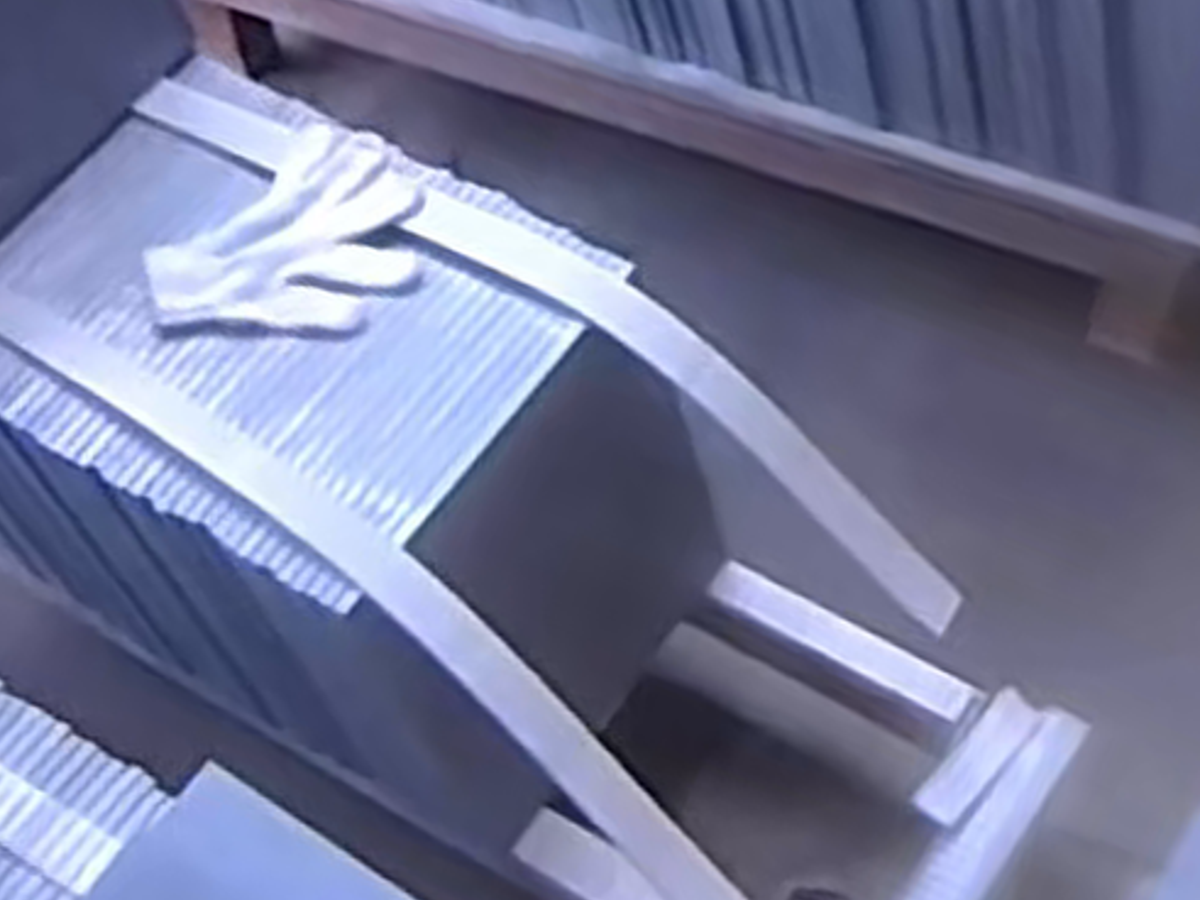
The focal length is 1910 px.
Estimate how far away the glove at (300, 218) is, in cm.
122.5
